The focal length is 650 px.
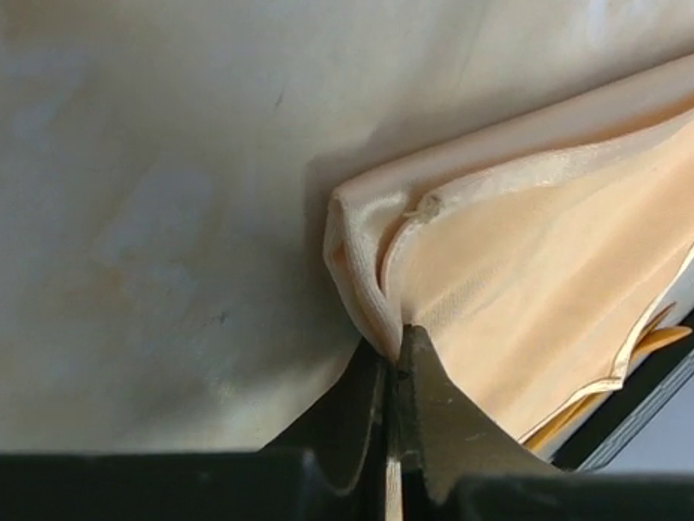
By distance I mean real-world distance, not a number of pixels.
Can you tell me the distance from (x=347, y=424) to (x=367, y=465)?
0.054ft

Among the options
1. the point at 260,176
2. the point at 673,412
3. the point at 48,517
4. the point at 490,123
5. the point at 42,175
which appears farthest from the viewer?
the point at 673,412

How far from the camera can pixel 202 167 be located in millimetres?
86

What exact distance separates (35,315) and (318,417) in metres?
0.039

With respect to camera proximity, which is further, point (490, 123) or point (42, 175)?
point (490, 123)

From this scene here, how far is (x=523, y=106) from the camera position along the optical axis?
12.6 cm

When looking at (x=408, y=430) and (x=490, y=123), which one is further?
(x=490, y=123)

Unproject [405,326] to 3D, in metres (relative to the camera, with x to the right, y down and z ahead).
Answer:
(0.013, 0.014, 0.141)

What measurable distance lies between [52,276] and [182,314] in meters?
0.024

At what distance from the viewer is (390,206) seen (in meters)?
0.113

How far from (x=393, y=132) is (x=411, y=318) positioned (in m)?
0.051

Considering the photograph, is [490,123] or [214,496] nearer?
[214,496]

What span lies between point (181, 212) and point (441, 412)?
0.151ft

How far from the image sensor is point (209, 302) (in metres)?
0.106

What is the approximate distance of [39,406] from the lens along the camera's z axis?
0.097 m

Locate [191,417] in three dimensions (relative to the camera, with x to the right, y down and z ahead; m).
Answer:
(-0.029, 0.030, 0.126)

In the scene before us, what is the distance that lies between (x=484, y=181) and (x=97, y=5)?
0.081 m

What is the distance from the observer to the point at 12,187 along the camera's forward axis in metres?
0.071

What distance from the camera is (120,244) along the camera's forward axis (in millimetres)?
86

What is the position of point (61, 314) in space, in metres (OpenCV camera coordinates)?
(-0.037, 0.007, 0.088)

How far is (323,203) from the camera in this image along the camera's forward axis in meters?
0.107

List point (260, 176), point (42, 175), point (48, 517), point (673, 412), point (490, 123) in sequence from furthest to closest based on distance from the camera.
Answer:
point (673, 412), point (490, 123), point (260, 176), point (42, 175), point (48, 517)

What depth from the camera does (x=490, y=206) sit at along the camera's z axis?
5.51 inches
